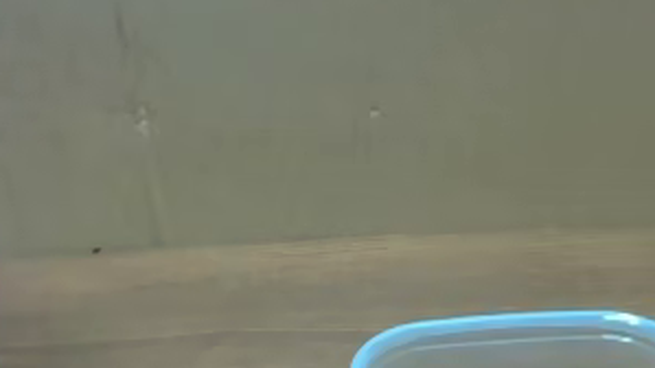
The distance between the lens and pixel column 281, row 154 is six hundred ten millimetres.
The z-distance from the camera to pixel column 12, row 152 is six hundred twenty-three millimetres.
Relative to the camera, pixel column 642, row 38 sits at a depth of five hundred sixty-two millimetres.
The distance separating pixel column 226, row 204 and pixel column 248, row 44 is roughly one hundred thirty-eight millimetres.
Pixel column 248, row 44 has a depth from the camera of five hundred eighty-two millimetres.
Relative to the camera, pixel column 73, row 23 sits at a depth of five hundred eighty-four millimetres.
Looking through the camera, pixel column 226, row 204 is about six hundred twenty-eight millimetres away.
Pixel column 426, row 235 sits six hundred twenty-six millimetres from the camera.
